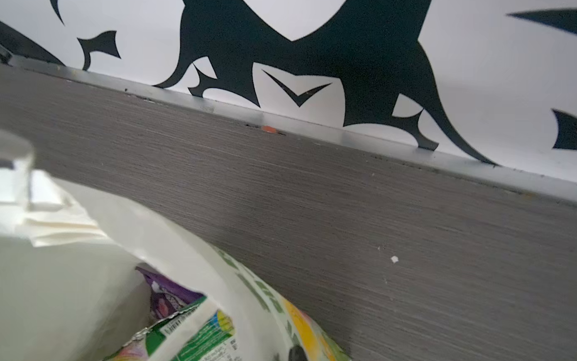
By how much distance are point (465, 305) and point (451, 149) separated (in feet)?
0.56

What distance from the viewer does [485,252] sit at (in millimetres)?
300

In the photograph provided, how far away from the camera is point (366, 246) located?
1.041 feet

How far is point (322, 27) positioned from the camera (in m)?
0.27

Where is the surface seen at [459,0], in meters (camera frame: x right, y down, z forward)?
(0.122, -0.120, 0.210)

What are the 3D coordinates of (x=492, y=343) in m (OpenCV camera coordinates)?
(0.204, 0.153, 0.271)

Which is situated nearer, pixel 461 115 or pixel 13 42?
pixel 461 115

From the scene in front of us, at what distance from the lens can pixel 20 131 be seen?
0.45 metres

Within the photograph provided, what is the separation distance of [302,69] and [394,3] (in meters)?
0.12

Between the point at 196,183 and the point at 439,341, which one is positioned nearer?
the point at 439,341

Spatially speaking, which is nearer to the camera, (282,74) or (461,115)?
(461,115)

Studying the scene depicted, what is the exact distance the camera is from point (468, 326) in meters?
0.28

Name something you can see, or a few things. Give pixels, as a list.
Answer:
- green-backed packet (197,357)
- purple packet (167,296)

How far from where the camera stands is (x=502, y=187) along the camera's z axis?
33.2 cm

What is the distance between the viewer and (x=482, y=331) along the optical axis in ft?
0.90

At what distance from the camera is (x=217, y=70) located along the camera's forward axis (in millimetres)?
374

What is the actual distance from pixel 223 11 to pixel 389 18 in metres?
0.16

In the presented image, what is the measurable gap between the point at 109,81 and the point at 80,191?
490mm
